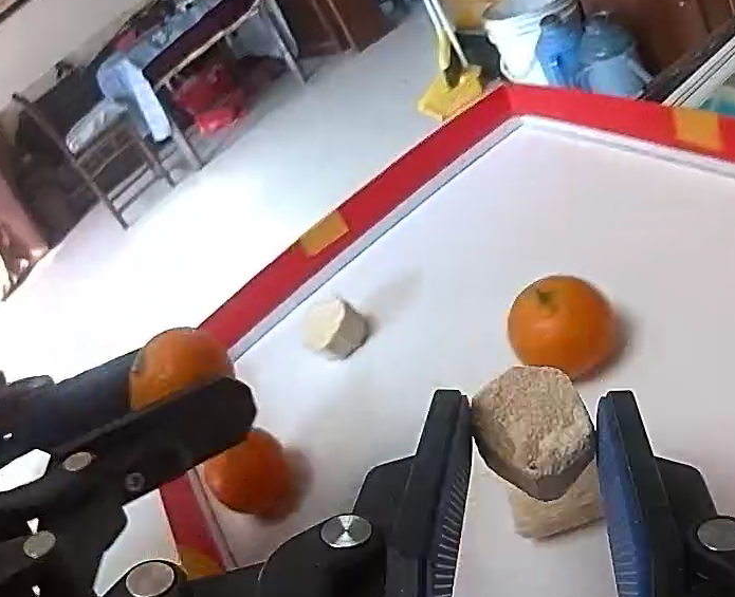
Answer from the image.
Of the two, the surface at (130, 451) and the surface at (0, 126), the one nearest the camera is the surface at (130, 451).
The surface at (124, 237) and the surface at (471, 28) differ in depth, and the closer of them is the surface at (471, 28).
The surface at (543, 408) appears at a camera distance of 0.4 feet.
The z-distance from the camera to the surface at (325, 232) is 1.1 feet.
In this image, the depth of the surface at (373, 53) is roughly 11.3 feet.
